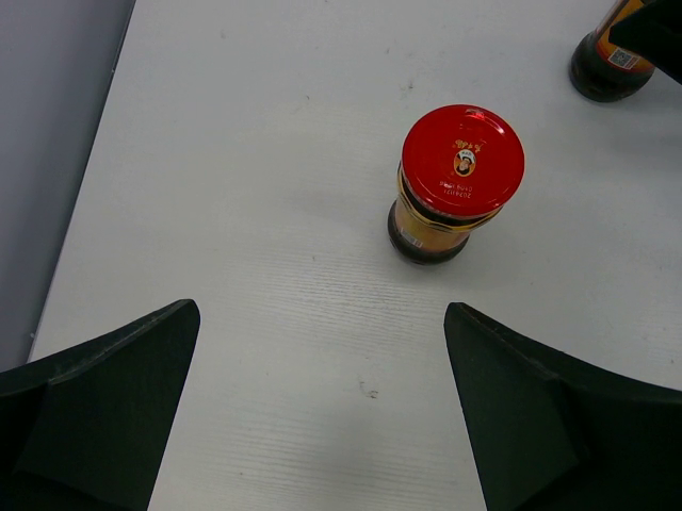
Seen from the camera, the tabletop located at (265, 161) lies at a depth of 0.37 m.
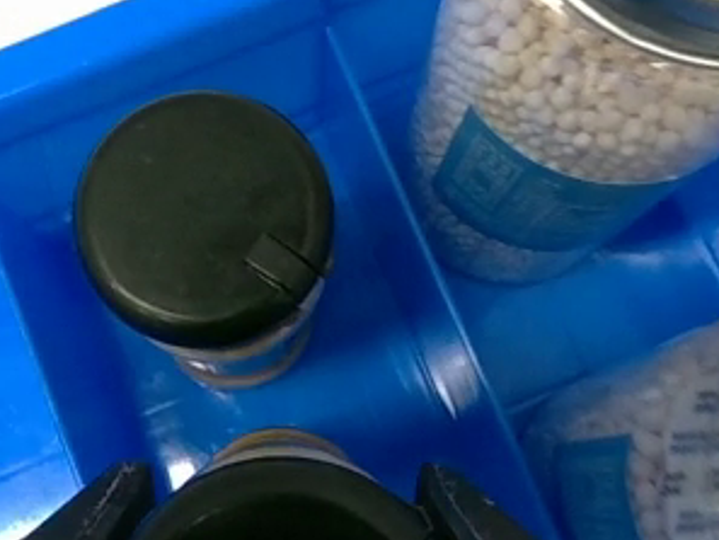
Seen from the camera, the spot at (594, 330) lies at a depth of 0.25 m.
